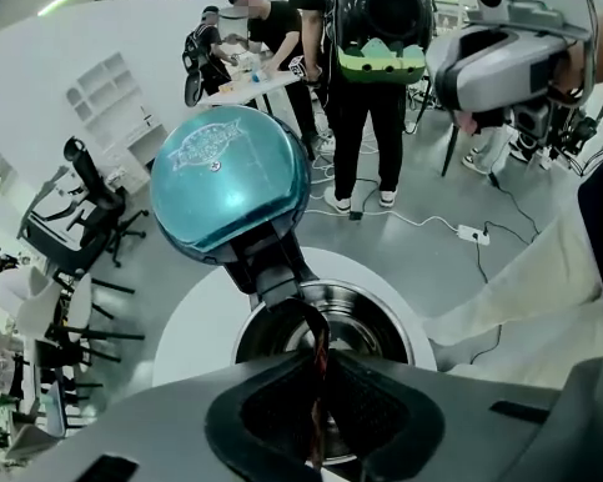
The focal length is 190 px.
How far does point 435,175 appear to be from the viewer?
1.222 m

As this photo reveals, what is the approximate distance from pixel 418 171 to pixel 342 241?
2.901 ft

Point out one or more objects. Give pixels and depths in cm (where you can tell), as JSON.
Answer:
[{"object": "thin dark red-brown tea bag", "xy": [321, 368]}, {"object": "teal lid", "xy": [227, 185], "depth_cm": 14.6}]

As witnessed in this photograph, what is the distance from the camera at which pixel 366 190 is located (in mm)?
1280

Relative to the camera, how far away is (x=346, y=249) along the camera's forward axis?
42.19 inches

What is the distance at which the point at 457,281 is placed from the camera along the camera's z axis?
0.774 m

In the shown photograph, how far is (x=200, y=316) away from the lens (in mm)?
337

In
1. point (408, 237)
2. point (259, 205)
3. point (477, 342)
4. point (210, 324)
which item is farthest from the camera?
point (408, 237)

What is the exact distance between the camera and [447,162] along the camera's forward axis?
3.651 feet

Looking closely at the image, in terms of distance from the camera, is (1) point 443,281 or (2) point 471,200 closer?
(1) point 443,281

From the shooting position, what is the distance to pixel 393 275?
0.900 metres

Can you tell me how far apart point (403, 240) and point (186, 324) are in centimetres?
107.5

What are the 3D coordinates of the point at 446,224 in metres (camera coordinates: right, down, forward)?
(0.886, -0.119, 0.973)

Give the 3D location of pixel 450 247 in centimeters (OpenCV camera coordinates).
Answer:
(83.8, 2.6, 88.4)

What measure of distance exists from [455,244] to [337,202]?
76.2 cm

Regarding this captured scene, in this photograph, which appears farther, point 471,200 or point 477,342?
point 471,200

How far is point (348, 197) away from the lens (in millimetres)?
1156

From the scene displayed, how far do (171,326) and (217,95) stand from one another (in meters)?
1.750
